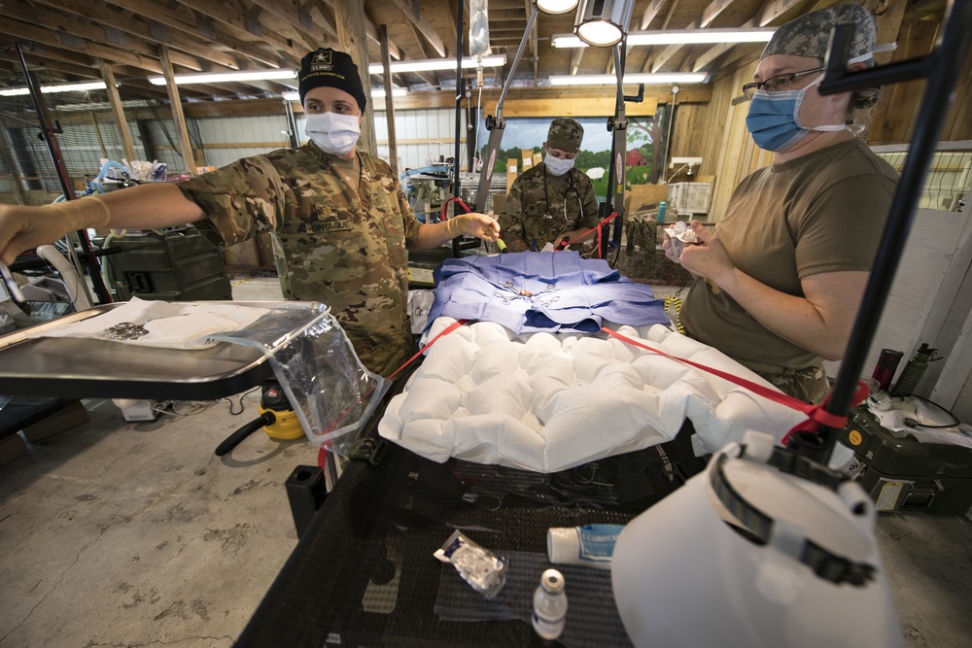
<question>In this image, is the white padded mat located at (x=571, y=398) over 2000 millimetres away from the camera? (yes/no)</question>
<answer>no</answer>
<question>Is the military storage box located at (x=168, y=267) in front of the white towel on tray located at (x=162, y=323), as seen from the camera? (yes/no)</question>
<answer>no</answer>
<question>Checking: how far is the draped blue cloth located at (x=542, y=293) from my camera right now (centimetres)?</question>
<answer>about 132.8 centimetres</answer>
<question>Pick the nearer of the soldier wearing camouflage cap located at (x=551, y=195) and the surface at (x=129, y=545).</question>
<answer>the surface at (x=129, y=545)</answer>
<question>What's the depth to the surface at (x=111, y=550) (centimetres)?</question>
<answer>about 121.8 centimetres</answer>
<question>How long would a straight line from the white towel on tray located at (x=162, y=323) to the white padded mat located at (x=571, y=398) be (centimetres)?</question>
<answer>about 67.7 centimetres</answer>
